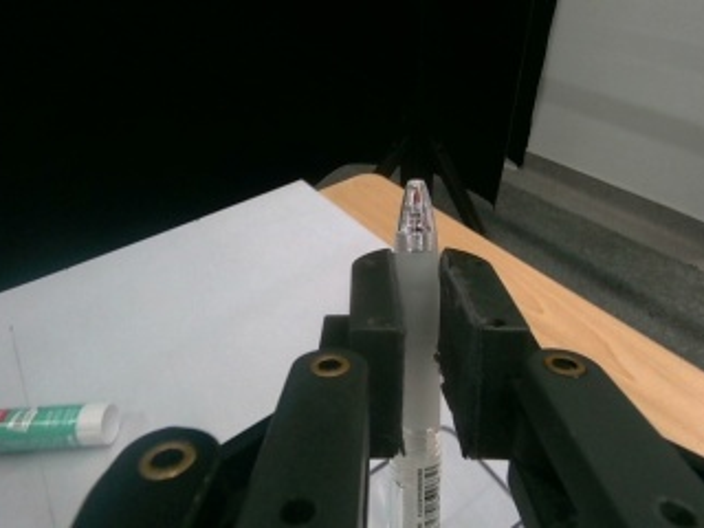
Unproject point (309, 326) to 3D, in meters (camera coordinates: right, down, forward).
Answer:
(-0.032, 0.048, 0.367)

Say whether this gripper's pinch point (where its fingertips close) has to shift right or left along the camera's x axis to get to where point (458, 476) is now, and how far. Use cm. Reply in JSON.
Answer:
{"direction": "right", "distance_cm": 4.7}

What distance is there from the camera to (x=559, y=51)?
4.765 ft

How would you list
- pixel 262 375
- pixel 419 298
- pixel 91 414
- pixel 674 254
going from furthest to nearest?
pixel 674 254 > pixel 262 375 > pixel 91 414 > pixel 419 298

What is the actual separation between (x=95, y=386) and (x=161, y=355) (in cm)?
4.6

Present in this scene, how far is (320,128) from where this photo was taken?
1.148 meters

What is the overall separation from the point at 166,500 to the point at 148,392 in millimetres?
304

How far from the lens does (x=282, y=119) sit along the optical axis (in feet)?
3.480

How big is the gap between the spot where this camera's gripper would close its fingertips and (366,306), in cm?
2.8

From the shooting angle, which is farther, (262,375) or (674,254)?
(674,254)

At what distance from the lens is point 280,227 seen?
0.465 metres

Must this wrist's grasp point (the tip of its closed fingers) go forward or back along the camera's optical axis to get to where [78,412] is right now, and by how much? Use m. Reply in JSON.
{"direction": "forward", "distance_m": 0.178}

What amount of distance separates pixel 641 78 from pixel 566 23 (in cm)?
28.2

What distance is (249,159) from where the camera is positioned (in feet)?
3.421

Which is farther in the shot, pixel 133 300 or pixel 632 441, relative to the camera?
pixel 133 300

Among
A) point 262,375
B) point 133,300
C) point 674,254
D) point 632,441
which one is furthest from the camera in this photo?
point 674,254

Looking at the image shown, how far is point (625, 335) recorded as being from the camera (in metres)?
0.365

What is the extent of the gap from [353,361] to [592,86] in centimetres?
162.7

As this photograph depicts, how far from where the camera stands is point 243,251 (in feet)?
1.444

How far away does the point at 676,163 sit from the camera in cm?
132.2

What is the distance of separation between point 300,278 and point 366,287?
12.56 inches

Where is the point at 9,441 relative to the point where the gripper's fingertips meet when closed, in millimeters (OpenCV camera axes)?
(-213, 95, 174)

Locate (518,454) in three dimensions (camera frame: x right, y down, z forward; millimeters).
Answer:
(27, 30, 75)

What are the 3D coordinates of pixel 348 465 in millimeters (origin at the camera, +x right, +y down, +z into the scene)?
(0, 23, 55)

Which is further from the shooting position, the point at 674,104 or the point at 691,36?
the point at 674,104

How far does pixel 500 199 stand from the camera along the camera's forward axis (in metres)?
1.617

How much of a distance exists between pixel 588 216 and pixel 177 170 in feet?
4.083
